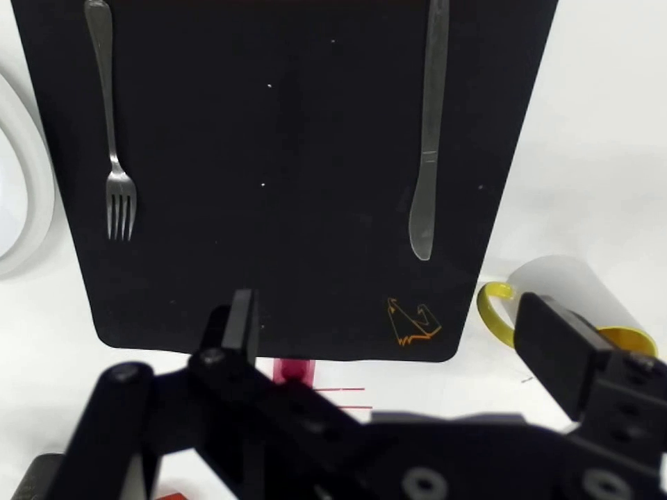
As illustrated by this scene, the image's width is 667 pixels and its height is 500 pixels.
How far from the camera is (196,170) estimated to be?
16.01 inches

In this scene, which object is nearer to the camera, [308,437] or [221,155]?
[308,437]

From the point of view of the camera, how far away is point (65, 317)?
489 millimetres

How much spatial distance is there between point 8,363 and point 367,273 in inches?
15.52

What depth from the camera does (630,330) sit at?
39.0cm

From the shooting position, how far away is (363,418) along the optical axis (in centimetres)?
57.8

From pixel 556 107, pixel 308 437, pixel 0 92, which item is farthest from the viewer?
pixel 556 107

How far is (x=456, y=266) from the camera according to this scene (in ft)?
1.538

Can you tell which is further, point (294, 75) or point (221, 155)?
point (221, 155)

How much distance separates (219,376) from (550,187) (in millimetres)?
389

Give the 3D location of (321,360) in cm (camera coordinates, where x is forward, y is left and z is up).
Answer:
(53.0, 1.3, -11.6)

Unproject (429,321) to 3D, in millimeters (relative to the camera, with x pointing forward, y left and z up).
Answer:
(505, -93, -70)

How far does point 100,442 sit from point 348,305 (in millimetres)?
408

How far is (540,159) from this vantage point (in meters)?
0.416

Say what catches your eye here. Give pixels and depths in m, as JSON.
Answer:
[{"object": "fork", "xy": [111, 132], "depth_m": 0.385}, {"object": "white mug", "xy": [556, 284], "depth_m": 0.446}, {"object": "black placemat", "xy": [272, 139], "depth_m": 0.395}, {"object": "knife", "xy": [431, 139], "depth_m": 0.400}]

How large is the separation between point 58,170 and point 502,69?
35.2 centimetres

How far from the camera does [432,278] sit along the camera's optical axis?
475mm

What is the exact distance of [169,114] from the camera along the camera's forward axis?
381 millimetres
